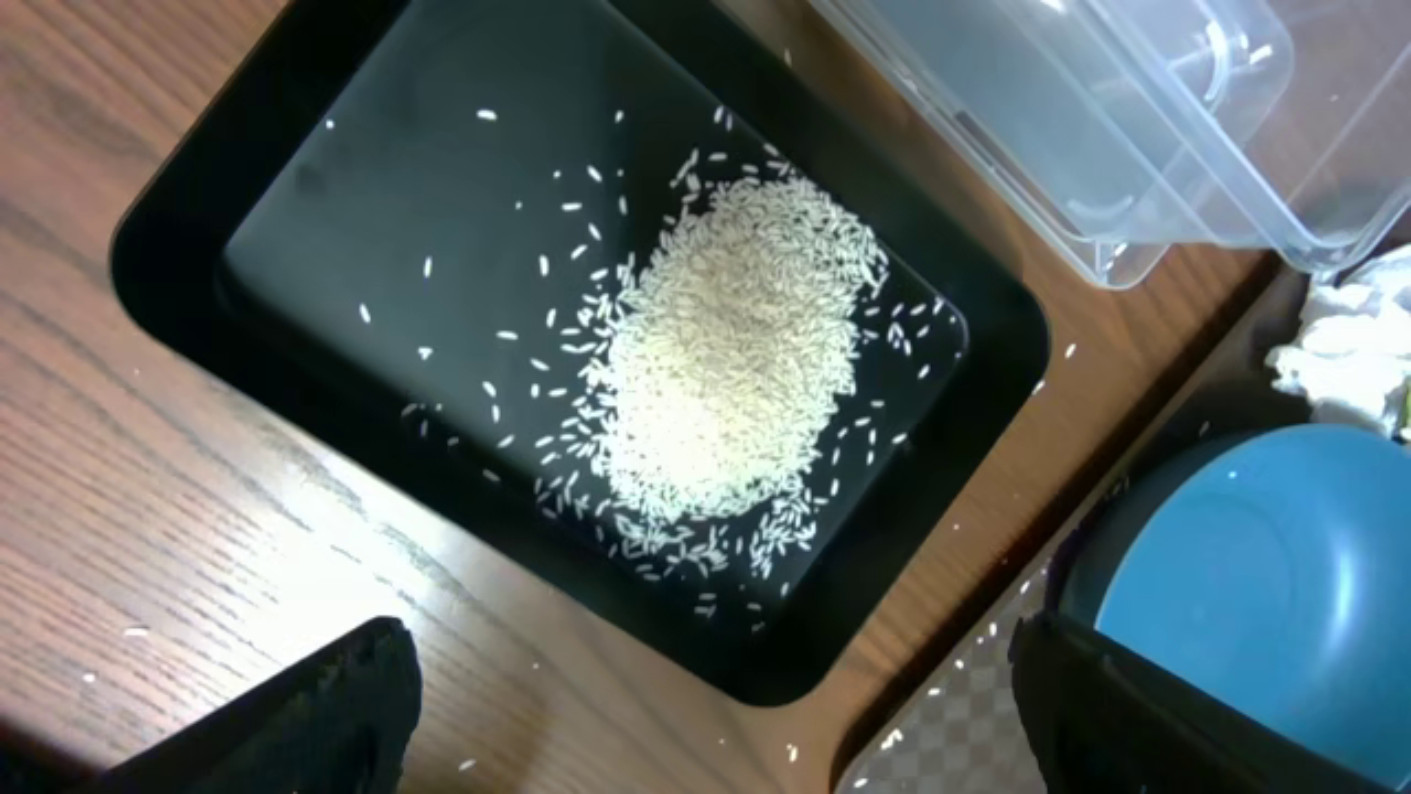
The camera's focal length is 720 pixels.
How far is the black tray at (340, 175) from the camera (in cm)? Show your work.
Real size ≈ 27.7 cm
Edges: (250, 56), (953, 496)
Apparent size = √((953 − 250)² + (496 − 56)²) = 829 px
Depth = focal length × real size ÷ apparent size = 720 × 27.7 ÷ 829 = 24.1 cm
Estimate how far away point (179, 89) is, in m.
0.23
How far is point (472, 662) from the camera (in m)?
0.28
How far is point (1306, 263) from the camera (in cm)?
22.0
